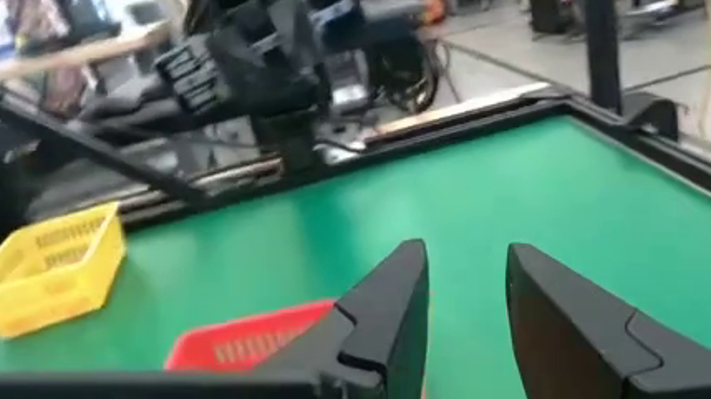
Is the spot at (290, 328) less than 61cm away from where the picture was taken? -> Yes
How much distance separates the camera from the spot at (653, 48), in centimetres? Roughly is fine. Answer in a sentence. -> It's about 358cm away.
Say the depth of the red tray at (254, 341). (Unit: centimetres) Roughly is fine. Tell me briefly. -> 37cm.
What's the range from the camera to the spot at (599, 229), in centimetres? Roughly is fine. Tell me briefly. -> Roughly 44cm.
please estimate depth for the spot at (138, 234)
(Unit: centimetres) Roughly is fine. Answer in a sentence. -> The spot at (138, 234) sits about 71cm away.
